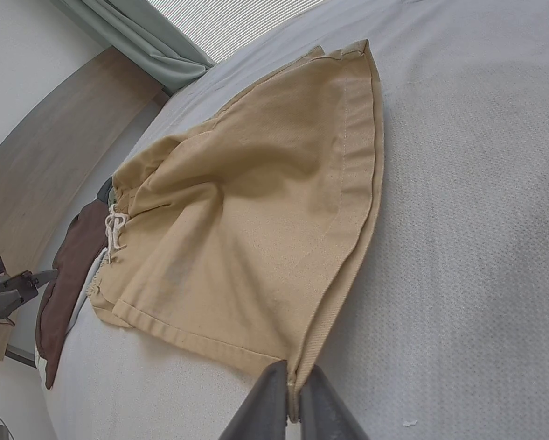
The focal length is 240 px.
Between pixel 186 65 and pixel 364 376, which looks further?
pixel 186 65

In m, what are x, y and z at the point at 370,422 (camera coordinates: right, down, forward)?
(0.037, 0.079, 0.071)

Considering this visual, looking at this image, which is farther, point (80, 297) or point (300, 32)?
point (300, 32)

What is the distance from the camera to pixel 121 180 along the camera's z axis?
35.6cm

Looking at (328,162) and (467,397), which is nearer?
(467,397)

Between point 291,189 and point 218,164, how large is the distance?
0.073 meters

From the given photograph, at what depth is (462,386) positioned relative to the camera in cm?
6.0

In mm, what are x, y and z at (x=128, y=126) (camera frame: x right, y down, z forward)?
(-740, -478, 1088)

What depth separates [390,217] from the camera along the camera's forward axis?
116mm

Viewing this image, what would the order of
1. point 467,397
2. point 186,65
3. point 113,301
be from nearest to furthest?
point 467,397
point 113,301
point 186,65

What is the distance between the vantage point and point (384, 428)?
6.7 cm

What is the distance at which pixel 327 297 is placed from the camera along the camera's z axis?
0.096 meters

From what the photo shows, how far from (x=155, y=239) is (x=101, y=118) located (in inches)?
44.03

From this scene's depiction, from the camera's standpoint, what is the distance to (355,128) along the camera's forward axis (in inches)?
5.33

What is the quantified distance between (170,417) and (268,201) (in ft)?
0.548

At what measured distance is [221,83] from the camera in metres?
0.619

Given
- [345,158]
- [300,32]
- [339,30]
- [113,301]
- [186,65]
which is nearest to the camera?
[345,158]

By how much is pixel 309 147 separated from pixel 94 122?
1.250 metres

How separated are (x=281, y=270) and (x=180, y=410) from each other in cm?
12.1

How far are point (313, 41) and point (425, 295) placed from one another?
0.484 meters

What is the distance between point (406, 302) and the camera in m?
0.091

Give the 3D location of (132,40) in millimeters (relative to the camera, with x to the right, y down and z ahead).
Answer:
(-713, -896, 951)

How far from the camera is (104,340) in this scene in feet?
0.803
